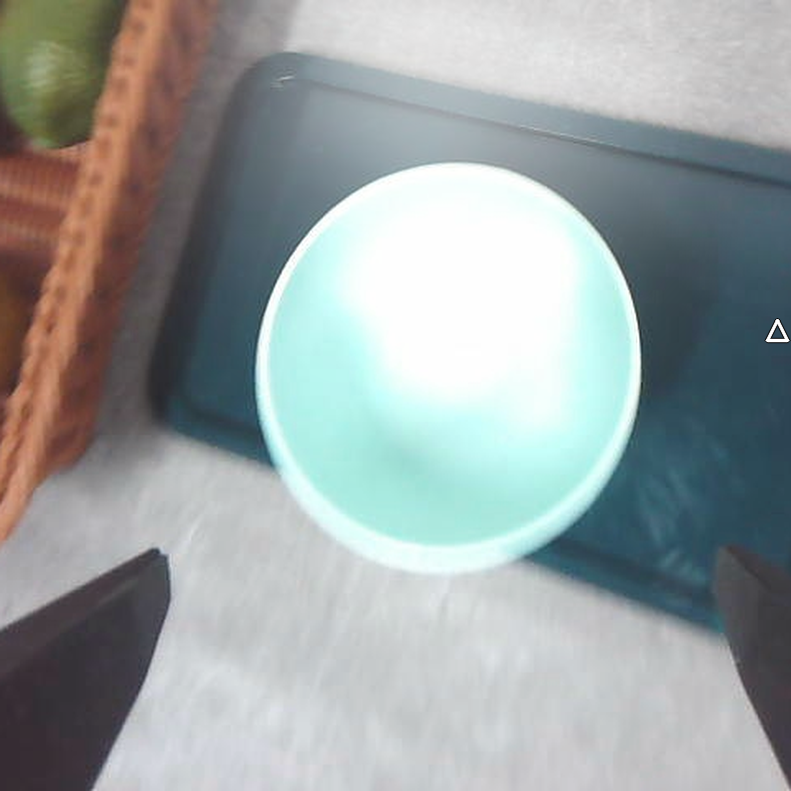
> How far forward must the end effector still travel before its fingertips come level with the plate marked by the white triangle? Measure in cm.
~14.1 cm
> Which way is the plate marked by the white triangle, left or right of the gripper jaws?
Right
